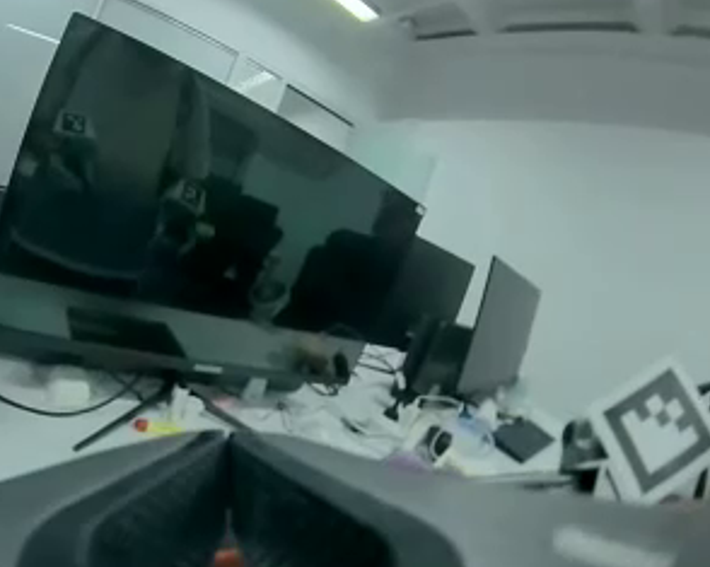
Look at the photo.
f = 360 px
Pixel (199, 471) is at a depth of 9cm.
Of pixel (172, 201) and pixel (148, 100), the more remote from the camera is pixel (172, 201).
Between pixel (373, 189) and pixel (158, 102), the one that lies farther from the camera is pixel (373, 189).
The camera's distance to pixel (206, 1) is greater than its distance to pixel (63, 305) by 202cm.
